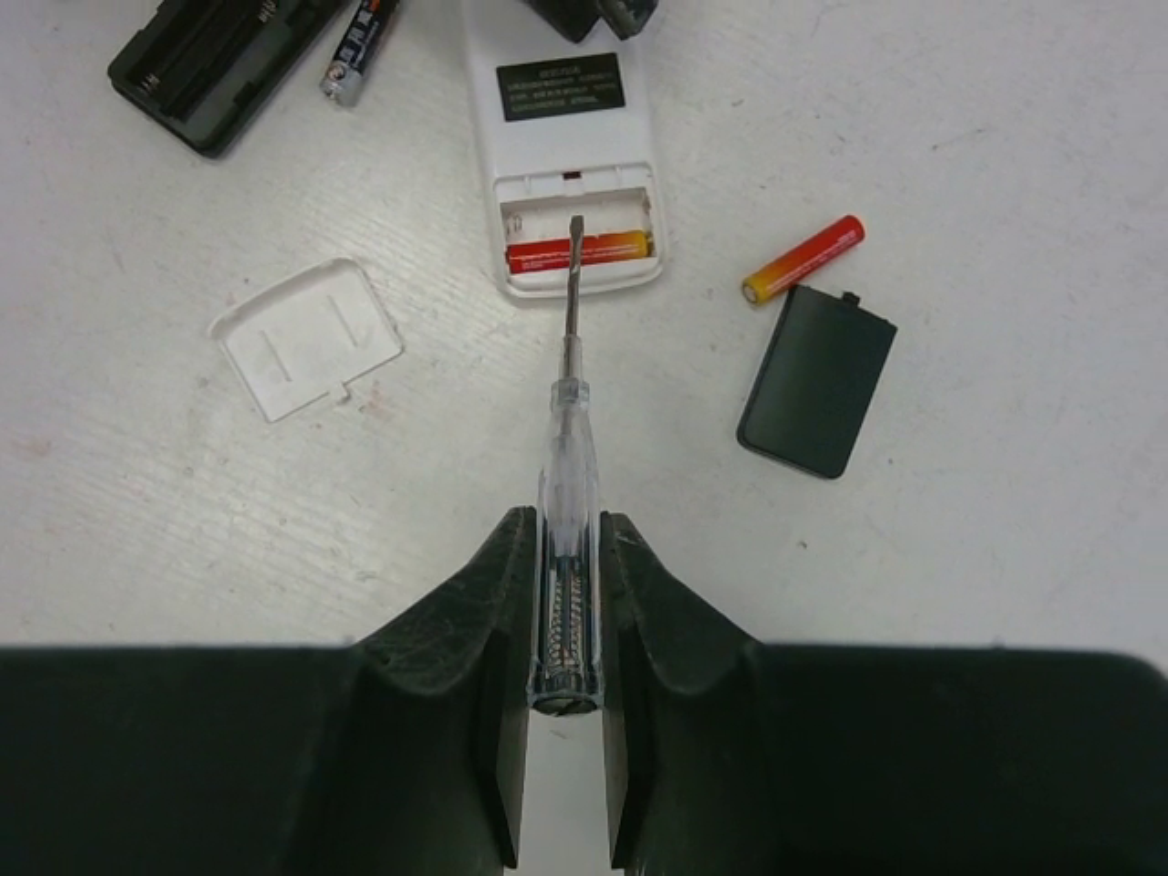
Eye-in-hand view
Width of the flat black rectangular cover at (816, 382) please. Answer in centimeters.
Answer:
I'd put it at 3.8 centimeters.
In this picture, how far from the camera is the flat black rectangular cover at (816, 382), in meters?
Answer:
0.233 meters.
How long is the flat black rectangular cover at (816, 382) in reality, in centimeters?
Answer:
My estimate is 6.0 centimeters.
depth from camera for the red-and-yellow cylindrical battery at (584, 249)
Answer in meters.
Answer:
I'd estimate 0.217 meters.
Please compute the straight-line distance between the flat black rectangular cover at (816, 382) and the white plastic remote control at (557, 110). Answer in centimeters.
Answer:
Around 11.7 centimeters, point to point.
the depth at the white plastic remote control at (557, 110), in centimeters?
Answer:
It's roughly 21.3 centimeters from the lens.
